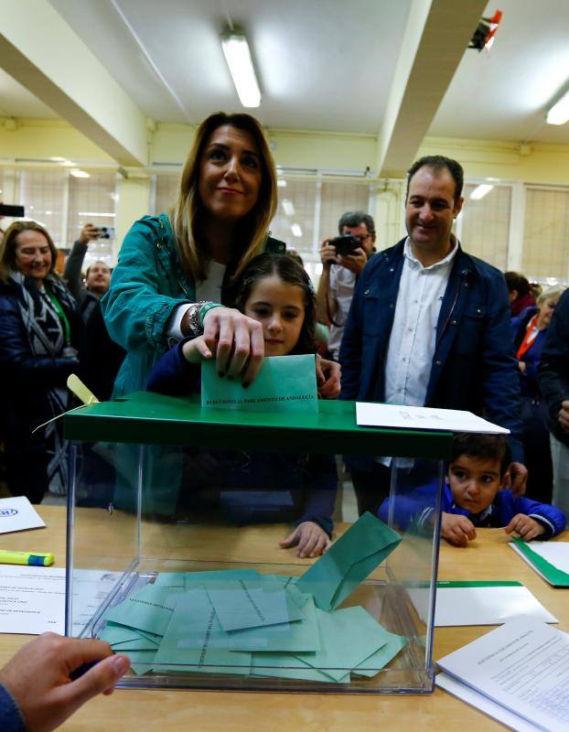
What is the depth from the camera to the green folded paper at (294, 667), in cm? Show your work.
Opposite edges: (251, 664), (350, 671)
Real span across the line of sight ≈ 11.0 cm
Span in pixels = sqrt((350 - 251)^2 + (671 - 664)^2) = 99 px
Focal length ≈ 550 px
Distance = focal length * real span / span in pixels = 550 * 11.0 / 99 = 61.1 cm
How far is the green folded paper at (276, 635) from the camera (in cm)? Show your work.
Opposite edges: (230, 642), (318, 626)
Real span across the line of sight ≈ 10.4 cm
Span in pixels = sqrt((318 - 230)^2 + (642 - 626)^2) = 89 px
Distance = focal length * real span / span in pixels = 550 * 10.4 / 89 = 64.3 cm
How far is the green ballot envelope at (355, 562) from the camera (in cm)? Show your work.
Opposite edges: (386, 525), (312, 599)
Real span across the line of sight ≈ 14.1 cm
Span in pixels = sqrt((386 - 312)^2 + (599 - 525)^2) = 105 px
Distance = focal length * real span / span in pixels = 550 * 14.1 / 105 = 73.9 cm
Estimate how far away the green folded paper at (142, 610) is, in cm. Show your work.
Opposite edges: (110, 610), (168, 624)
Real span across the line of sight ≈ 7.3 cm
Span in pixels = sqrt((168 - 110)^2 + (624 - 610)^2) = 60 px
Distance = focal length * real span / span in pixels = 550 * 7.3 / 60 = 66.9 cm
